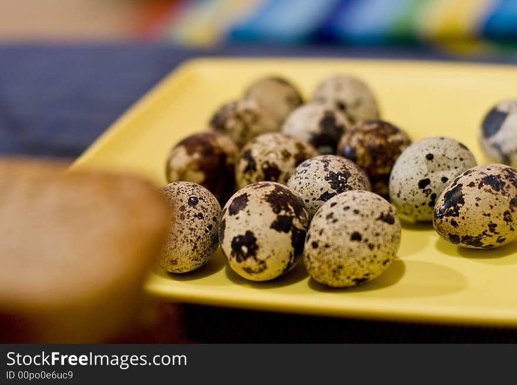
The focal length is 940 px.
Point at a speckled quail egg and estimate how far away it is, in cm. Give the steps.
Position in the image: (262, 231)
Edge pixels: (249, 279), (277, 183)
Size in pixels = sqrt((277 - 249)**2 + (279 - 183)**2) = 100 px
Real size ~ 2.9 cm
Depth = focal length * real size / size in pixels = 940 * 2.9 / 100 = 27.3 cm
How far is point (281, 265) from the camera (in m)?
0.271
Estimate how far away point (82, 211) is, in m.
0.151
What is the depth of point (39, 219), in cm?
15.1
